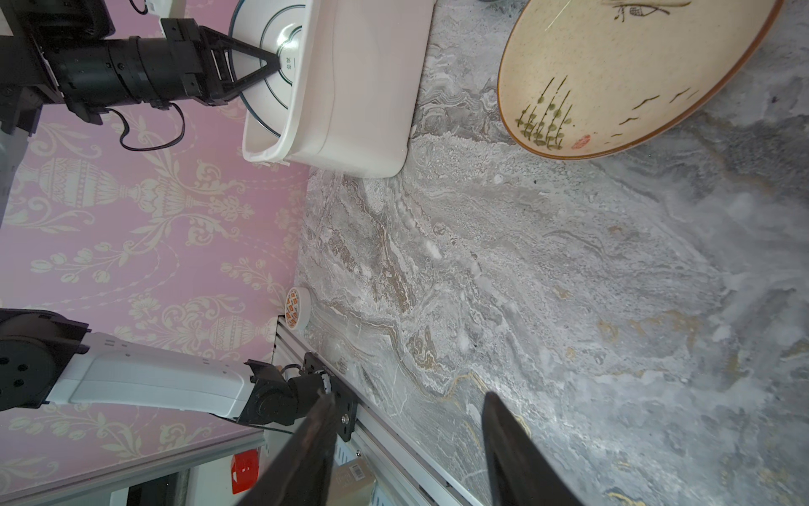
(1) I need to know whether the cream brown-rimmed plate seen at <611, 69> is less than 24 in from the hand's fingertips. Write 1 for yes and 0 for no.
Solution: 1
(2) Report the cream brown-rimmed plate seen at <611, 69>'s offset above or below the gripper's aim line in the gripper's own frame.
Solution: up: 4.2 in
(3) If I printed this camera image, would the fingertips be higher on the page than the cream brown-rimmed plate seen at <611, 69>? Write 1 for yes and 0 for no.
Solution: 0
